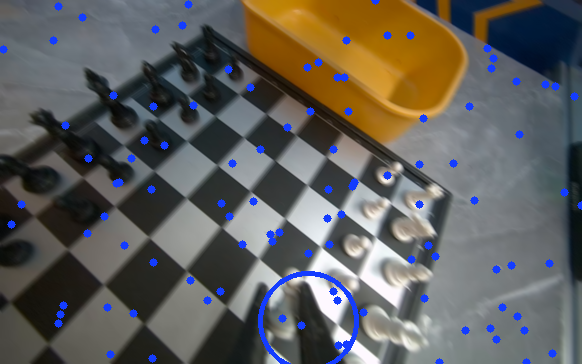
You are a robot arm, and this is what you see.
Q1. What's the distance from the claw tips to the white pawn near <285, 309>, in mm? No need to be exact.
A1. 7

